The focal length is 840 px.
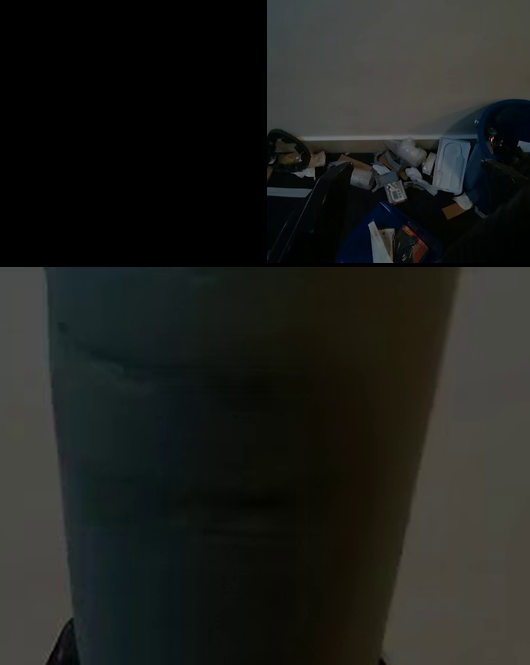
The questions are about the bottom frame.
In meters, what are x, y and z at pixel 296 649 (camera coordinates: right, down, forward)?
(0.002, 0.013, 0.059)

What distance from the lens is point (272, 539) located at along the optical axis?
56mm

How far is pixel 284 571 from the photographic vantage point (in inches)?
2.24

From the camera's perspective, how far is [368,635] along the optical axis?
6.4 centimetres

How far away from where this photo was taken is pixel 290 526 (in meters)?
0.056

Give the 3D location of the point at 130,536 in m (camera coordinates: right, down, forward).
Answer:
(-0.009, 0.005, 0.057)

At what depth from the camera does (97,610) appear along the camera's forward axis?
0.198 feet

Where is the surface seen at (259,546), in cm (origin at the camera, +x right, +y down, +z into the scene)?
(0.0, 0.5, 5.6)

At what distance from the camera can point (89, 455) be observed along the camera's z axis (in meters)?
0.057

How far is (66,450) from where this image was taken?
5.9 centimetres

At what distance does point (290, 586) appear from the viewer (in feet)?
0.188

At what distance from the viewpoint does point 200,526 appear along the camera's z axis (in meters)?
0.056
